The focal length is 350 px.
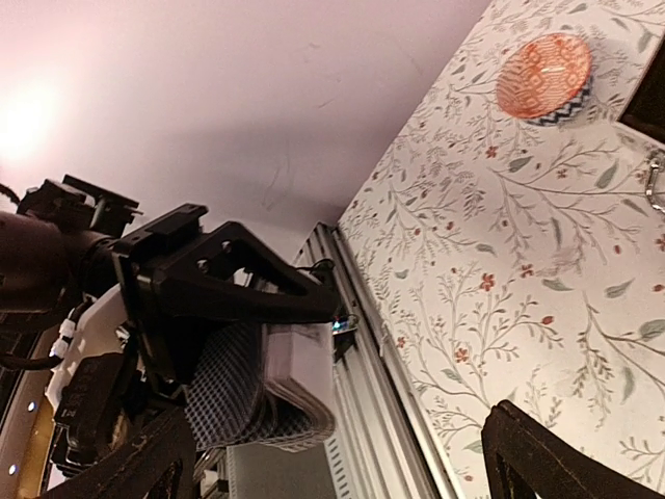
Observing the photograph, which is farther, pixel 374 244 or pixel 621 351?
pixel 374 244

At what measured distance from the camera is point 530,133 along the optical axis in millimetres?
343

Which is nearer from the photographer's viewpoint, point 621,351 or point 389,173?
point 621,351

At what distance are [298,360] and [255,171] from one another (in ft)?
1.893

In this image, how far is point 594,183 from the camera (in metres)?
0.258

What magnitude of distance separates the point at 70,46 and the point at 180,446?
2.306 ft

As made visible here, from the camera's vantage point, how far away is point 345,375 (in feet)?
1.530

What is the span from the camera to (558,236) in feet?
0.911

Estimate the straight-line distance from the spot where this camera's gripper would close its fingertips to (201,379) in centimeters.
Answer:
9.8

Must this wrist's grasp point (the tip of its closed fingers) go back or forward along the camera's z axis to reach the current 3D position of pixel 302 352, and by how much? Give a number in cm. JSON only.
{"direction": "forward", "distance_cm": 4.0}

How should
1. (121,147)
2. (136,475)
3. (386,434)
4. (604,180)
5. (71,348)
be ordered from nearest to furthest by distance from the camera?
(136,475)
(71,348)
(604,180)
(386,434)
(121,147)

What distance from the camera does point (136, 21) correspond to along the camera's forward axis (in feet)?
1.493

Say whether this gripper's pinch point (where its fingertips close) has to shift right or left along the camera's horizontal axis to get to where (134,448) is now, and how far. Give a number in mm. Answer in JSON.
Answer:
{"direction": "left", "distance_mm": 50}

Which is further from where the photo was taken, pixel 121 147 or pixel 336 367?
pixel 121 147

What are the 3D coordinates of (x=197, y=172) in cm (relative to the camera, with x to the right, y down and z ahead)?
(-26.1, -14.5, 63.3)

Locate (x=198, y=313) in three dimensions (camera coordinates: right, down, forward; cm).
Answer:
(-5.8, 2.8, 14.3)

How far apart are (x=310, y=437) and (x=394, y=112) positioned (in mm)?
622

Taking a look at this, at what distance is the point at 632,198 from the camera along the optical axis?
8.68 inches

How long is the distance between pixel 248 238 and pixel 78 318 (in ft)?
0.308

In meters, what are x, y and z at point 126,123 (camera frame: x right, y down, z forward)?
(-0.385, -0.231, 0.551)

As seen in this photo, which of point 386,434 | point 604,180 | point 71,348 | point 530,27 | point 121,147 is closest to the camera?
point 71,348

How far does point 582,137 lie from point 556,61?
0.318ft

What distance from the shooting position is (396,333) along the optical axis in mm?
416

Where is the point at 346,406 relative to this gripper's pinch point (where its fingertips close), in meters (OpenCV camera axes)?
(0.015, 0.157, 0.342)

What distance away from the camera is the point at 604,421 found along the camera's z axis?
0.182m

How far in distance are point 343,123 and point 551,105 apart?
0.395 metres

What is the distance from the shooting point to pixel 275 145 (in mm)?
635
